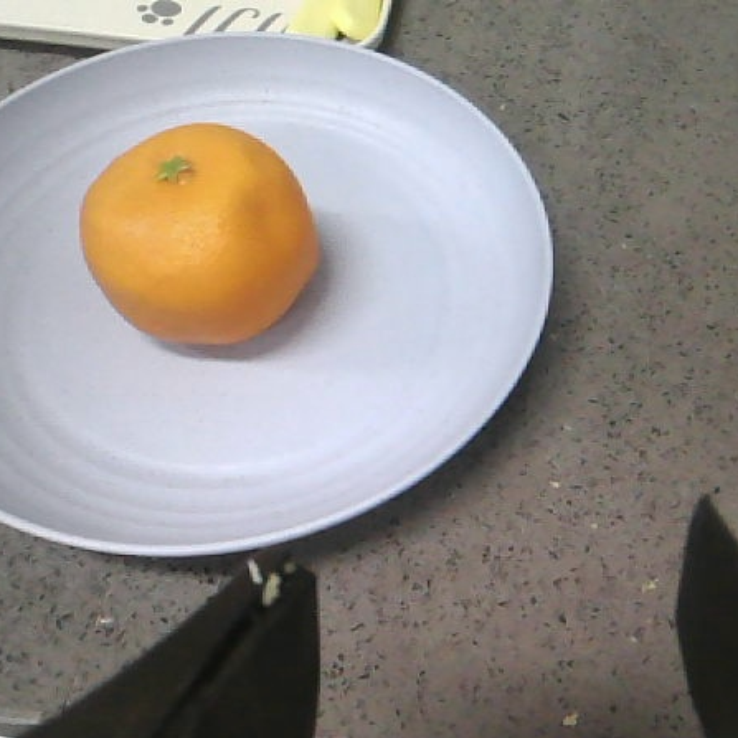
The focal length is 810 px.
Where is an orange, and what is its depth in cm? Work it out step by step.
Location: (197, 231)
Edges: (105, 294), (297, 179)
Size in pixels = √((297 − 105)² + (294 − 179)²) = 224 px
Real size ≈ 7.1 cm
Depth = focal length × real size / size in pixels = 810 × 7.1 / 224 = 25.7 cm
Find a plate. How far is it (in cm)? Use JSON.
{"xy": [103, 438], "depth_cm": 27.2}
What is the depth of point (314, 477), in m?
0.26
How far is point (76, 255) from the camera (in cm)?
31.4
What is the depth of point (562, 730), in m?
0.23
